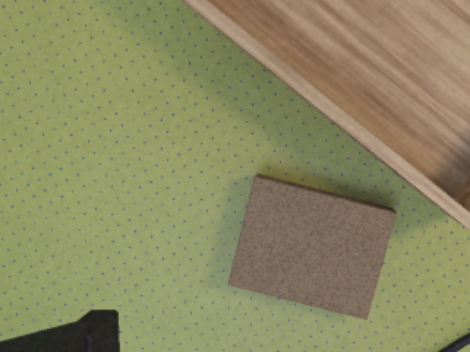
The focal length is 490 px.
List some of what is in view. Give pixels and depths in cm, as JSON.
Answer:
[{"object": "box", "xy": [312, 245], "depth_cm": 32.0}, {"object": "bin", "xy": [412, 38], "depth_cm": 31.5}]

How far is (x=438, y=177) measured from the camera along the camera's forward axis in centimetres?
32.0

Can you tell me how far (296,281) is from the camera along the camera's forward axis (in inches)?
12.74

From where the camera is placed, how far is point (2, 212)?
0.38m

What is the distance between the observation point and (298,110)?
336 mm

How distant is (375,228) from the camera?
1.021ft
